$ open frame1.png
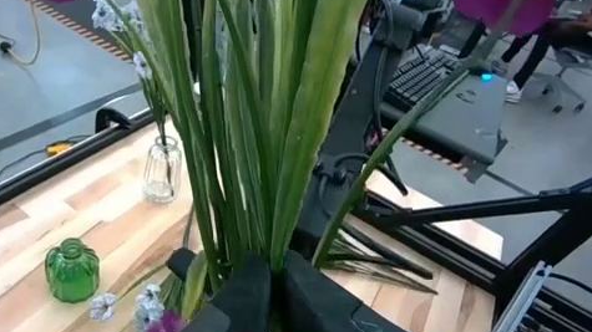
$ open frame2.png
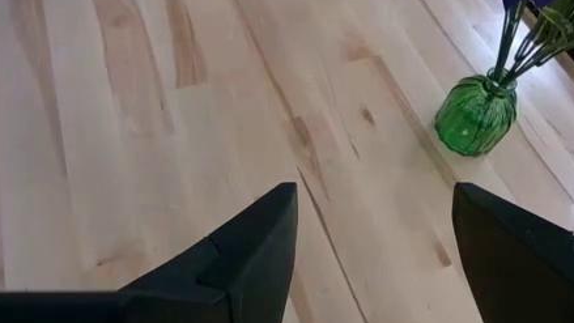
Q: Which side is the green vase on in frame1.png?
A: Left.
